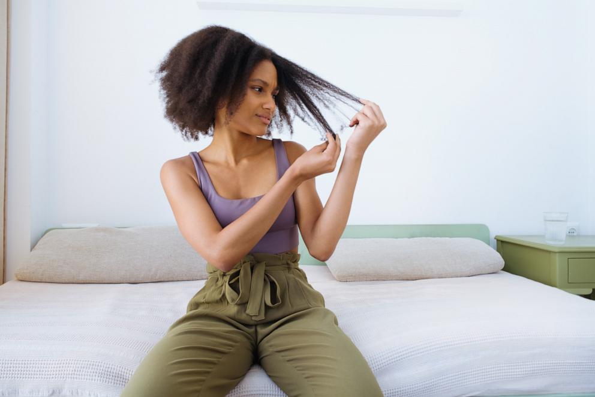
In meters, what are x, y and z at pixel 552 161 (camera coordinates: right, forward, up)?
(1.52, 2.68, 0.22)

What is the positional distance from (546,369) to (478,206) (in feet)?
5.05

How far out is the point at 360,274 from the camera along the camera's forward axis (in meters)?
2.03

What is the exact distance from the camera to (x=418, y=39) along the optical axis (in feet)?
8.48

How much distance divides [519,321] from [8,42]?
257 centimetres

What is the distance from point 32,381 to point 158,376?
17.1 inches

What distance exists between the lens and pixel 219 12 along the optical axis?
2486 mm

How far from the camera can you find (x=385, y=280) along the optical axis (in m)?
2.07

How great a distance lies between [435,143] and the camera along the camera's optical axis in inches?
102

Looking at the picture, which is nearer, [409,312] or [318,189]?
[409,312]

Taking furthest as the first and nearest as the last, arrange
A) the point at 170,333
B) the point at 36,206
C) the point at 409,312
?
the point at 36,206, the point at 409,312, the point at 170,333

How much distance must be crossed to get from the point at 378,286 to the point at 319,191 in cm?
77

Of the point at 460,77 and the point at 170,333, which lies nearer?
the point at 170,333

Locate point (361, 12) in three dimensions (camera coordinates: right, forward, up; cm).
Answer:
(36, 254, 105)

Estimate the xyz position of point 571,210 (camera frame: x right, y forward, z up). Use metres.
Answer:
(1.65, 2.70, -0.07)

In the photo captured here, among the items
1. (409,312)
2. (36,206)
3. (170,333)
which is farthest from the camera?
(36,206)

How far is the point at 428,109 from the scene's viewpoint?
2596mm

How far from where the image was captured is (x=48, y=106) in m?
2.43

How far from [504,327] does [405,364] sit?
1.12 ft

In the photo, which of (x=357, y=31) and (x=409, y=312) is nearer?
(x=409, y=312)

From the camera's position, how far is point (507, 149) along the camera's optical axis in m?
2.64

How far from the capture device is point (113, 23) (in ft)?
8.06

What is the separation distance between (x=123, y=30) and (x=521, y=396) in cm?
247
